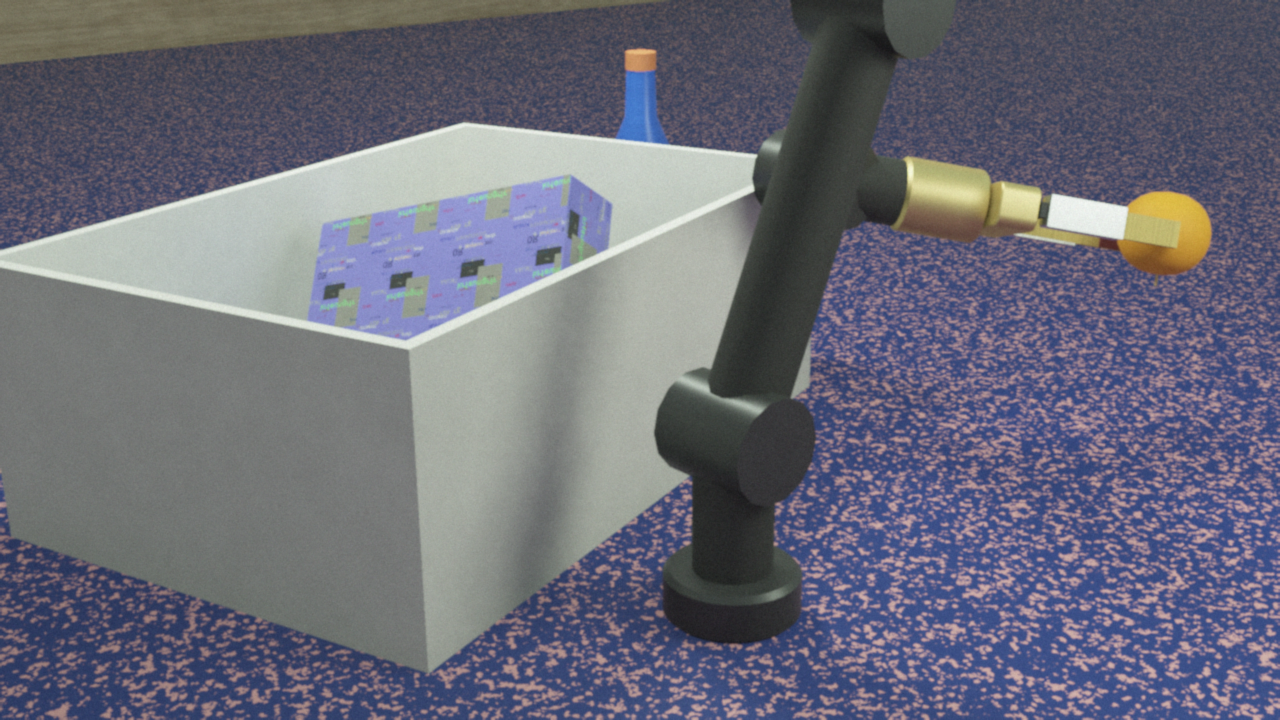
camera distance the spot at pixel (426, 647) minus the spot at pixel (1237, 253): -3.1 feet
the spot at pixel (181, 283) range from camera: 4.1 feet
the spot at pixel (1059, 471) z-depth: 4.1 feet
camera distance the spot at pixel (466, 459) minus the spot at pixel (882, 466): -1.0 feet
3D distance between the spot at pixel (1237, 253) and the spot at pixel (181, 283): 4.3 feet
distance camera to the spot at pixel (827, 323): 5.3 feet
